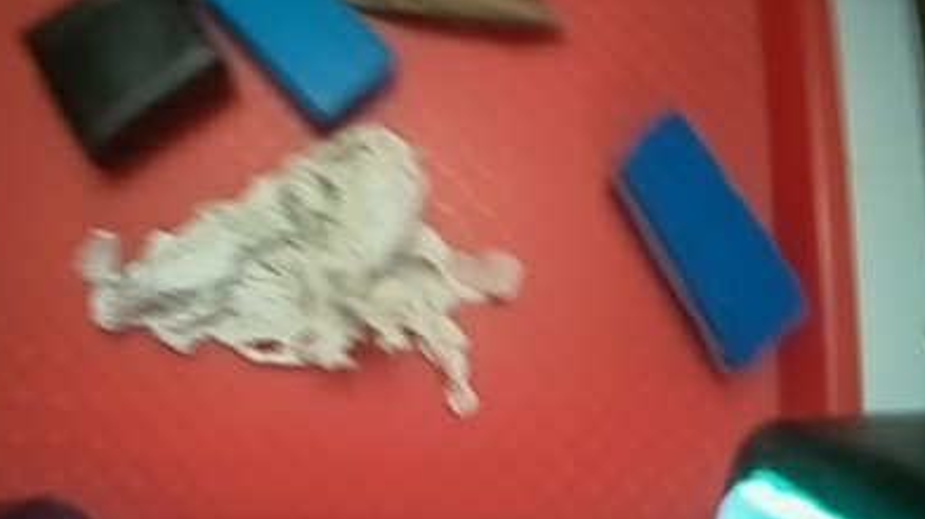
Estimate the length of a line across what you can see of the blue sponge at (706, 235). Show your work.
True size: about 7.2 cm
Opposite edges: (646, 133), (771, 345)
Size in the image = sqrt((771 - 646)^2 + (345 - 133)^2) = 246 px
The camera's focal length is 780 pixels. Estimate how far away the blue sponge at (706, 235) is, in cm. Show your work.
Depth = focal length * true size / size in the image = 780 * 7.2 / 246 = 22.8 cm
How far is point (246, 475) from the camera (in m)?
0.222
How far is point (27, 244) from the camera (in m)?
0.228
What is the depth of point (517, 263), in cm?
23.8
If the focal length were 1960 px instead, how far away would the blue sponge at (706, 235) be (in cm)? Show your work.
Depth = focal length * true size / size in the image = 1960 * 7.2 / 246 = 57.4 cm
